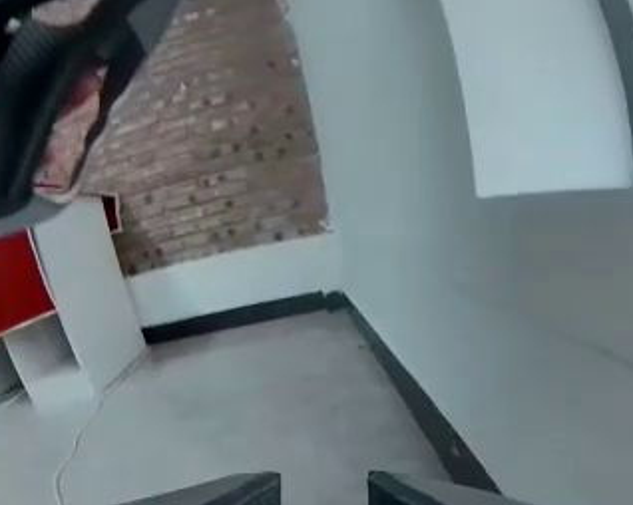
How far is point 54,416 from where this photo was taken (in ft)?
2.32

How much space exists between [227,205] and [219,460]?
3.564 feet

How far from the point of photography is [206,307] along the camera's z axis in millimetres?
1343

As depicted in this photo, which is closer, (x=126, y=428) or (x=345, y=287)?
(x=126, y=428)

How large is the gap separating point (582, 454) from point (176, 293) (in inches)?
57.50

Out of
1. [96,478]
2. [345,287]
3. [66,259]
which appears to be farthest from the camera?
[345,287]

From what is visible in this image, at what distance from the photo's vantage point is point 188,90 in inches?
50.82

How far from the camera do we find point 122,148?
4.214ft

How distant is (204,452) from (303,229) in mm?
1034

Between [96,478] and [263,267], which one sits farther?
[263,267]

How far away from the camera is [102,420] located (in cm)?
66.2

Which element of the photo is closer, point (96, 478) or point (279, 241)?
point (96, 478)

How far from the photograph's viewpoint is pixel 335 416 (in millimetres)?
554

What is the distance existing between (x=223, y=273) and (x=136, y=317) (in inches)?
19.09

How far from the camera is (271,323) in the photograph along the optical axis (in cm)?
128.4

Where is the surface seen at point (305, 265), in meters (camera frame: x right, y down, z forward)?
(-0.050, 0.057, 1.369)

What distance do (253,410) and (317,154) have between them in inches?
43.37

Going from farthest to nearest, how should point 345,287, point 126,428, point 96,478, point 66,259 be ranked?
point 345,287
point 66,259
point 126,428
point 96,478

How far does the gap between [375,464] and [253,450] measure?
0.781 ft

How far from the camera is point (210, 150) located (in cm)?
132.5

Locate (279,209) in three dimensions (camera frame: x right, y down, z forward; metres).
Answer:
(-0.164, -0.193, 1.371)

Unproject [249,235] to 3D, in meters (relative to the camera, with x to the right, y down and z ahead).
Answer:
(-0.300, -0.081, 1.368)

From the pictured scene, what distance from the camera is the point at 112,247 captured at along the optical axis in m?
1.25
